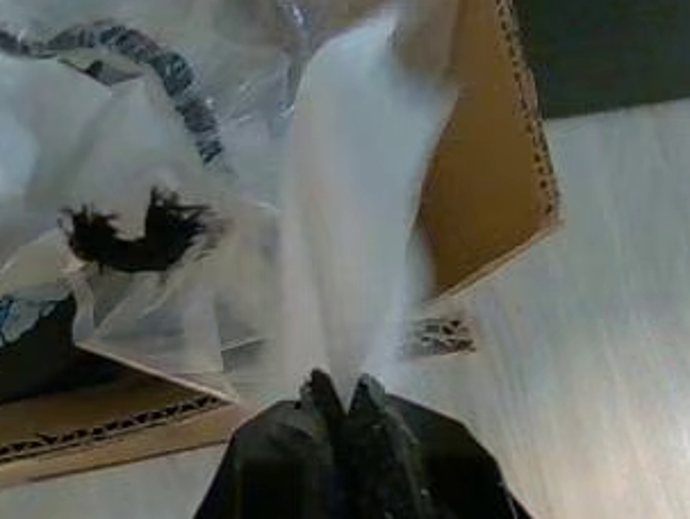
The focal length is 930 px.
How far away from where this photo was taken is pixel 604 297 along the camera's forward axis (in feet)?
2.25

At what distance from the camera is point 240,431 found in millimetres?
86

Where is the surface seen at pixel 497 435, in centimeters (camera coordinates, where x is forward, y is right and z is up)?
(64.7, 10.4, -12.2)

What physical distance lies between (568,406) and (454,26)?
44.0 cm

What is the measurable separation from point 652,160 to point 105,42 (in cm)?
56.3

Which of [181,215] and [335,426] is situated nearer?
[335,426]

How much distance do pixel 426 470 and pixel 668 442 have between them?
2.091 ft

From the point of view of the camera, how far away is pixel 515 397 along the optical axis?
65.9 centimetres

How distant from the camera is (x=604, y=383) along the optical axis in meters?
0.67

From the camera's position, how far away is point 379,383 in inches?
3.74

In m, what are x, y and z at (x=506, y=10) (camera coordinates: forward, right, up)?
(0.262, 0.042, 0.066)

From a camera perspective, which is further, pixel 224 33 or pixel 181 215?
pixel 224 33

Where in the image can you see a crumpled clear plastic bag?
[58,85]

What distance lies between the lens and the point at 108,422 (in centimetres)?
23.9

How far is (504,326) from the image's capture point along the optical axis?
2.201 feet

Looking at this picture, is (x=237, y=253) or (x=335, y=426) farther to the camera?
(x=237, y=253)

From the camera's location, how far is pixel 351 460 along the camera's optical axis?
83 millimetres

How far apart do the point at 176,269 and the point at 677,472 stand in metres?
0.59
